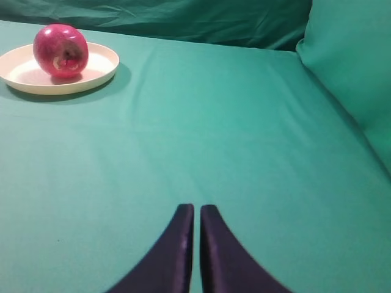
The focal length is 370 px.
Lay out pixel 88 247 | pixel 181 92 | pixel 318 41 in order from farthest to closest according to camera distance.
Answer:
pixel 318 41, pixel 181 92, pixel 88 247

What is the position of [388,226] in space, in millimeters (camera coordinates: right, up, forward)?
(178, -62, 334)

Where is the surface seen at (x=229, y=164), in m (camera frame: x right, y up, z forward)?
(0.042, -0.007, 0.390)

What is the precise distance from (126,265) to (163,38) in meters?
0.583

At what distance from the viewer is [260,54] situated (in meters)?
0.689

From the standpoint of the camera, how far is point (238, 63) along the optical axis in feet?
2.074

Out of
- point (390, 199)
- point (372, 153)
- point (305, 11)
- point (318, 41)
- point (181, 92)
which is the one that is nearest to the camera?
point (390, 199)

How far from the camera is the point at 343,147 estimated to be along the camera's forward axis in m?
0.444

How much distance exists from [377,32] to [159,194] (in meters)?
0.326

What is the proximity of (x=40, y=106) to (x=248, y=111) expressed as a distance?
0.854 ft

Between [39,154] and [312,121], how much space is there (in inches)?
13.19

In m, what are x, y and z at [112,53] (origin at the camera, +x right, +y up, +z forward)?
(-0.117, 0.160, 0.573)

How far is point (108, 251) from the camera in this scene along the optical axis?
0.282 m

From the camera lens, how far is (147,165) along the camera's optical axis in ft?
1.231

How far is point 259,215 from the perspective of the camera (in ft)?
1.084

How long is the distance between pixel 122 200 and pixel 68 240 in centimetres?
6.0

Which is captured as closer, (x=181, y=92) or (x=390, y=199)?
(x=390, y=199)

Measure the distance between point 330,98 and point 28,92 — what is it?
1.375 ft

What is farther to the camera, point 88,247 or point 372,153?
point 372,153

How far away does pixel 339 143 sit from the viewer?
448mm

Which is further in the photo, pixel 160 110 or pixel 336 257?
pixel 160 110

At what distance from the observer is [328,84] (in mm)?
565

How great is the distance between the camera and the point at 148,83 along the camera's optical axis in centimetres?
52.6
